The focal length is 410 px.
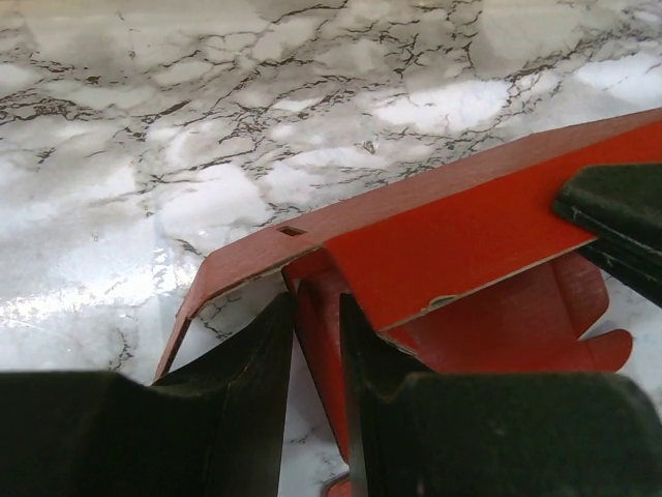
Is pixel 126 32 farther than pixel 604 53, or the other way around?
pixel 604 53

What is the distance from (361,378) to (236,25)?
17.0 centimetres

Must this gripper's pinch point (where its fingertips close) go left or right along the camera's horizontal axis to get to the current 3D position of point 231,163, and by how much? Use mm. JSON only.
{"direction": "left", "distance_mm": 37}

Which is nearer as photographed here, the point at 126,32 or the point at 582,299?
the point at 126,32

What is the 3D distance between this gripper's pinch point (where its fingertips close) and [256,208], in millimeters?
51

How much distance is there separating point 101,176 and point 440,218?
5.26 inches

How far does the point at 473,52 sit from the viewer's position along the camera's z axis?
0.207m

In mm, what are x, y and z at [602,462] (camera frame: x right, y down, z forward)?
(20, 15, 30)

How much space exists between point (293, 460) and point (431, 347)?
0.075m

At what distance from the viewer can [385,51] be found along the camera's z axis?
0.195m

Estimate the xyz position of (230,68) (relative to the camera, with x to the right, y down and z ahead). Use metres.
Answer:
(-0.045, -0.081, 0.176)

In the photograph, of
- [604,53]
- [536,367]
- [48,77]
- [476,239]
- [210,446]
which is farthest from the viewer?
[604,53]

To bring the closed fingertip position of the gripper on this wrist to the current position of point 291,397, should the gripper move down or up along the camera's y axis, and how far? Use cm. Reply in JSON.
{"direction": "down", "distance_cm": 4.0}

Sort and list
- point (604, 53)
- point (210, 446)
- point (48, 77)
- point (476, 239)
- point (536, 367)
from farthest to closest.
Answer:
point (604, 53), point (536, 367), point (48, 77), point (476, 239), point (210, 446)

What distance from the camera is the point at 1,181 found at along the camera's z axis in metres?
0.150

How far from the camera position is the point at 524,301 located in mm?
192

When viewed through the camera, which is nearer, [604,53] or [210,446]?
[210,446]

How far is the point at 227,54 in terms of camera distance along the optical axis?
177 millimetres

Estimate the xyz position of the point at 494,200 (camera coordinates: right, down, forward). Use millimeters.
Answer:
(40, -13, 101)

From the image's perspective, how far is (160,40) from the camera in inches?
6.71

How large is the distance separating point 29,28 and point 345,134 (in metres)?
0.133

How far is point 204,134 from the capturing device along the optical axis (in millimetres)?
170

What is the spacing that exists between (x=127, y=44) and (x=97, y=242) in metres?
0.084

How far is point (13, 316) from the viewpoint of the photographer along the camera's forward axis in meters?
0.146

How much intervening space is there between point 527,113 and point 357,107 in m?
0.093

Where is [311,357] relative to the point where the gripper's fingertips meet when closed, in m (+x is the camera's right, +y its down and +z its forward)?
(-0.003, 0.024, 0.016)

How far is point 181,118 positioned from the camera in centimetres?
16.8
